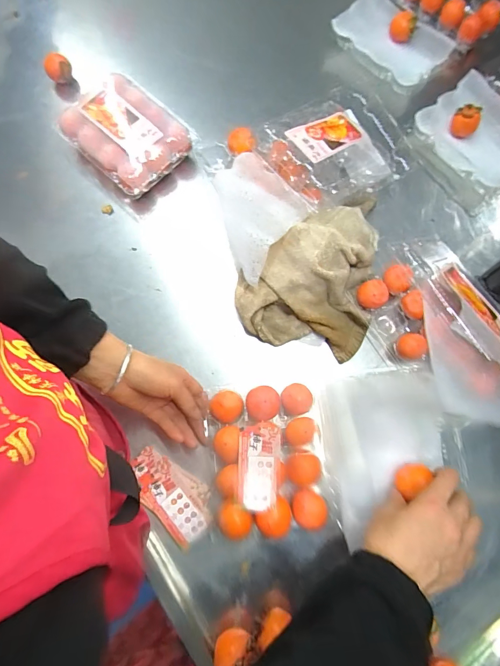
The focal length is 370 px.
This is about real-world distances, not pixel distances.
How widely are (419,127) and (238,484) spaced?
0.64m

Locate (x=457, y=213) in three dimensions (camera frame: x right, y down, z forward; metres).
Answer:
(0.340, -0.196, 0.606)

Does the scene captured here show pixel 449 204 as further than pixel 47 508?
Yes

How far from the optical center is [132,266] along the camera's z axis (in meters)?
0.57

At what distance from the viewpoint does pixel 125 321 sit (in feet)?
1.80

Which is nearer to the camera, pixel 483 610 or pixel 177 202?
pixel 483 610

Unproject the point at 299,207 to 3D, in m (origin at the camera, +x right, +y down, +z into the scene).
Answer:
(0.070, -0.179, 0.524)

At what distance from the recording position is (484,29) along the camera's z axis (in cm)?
66.4

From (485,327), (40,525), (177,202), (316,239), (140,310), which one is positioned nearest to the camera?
(40,525)

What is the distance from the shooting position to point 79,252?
1.863 feet

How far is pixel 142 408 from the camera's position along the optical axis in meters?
0.46

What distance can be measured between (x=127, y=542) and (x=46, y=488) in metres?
0.21

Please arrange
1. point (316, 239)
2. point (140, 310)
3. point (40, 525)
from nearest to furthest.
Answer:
point (40, 525)
point (316, 239)
point (140, 310)

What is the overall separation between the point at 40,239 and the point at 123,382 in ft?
1.02

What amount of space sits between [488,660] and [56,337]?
2.011 ft

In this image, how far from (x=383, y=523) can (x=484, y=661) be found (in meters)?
0.25

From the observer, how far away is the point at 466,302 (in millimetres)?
448

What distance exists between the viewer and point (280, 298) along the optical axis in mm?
521

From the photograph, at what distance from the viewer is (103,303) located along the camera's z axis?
55.2 cm

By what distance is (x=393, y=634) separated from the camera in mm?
290

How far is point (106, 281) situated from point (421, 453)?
20.31 inches

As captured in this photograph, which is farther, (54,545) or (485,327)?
(485,327)

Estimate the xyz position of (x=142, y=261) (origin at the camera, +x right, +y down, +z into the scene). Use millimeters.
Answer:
(-168, -111, 576)
